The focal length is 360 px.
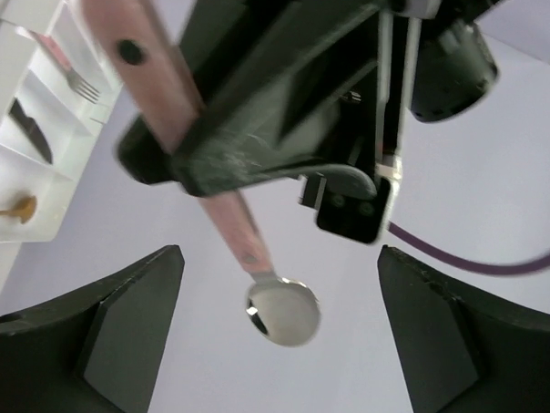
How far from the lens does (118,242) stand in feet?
1.985

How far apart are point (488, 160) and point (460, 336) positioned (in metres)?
0.800

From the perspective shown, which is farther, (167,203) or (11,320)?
(167,203)

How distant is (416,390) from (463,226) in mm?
704

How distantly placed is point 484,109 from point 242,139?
2.764 ft

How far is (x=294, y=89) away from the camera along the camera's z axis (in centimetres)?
10.7

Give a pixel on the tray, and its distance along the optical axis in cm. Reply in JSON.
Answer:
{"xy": [16, 181], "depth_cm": 45.6}

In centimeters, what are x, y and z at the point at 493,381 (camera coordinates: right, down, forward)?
(4.2, 3.3, 6.8)

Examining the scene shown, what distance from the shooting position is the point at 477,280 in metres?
0.712

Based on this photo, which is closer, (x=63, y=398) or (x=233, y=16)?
(x=63, y=398)

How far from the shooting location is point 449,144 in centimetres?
73.7

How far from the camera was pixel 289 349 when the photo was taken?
2.118ft

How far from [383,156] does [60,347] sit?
15.7cm

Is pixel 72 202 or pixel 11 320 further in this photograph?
pixel 72 202

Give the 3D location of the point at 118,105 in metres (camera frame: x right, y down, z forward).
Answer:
(-0.276, -0.178, 0.630)

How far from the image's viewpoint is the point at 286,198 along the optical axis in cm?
67.8

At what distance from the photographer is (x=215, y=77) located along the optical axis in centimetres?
10.8

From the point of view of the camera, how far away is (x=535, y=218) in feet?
2.499
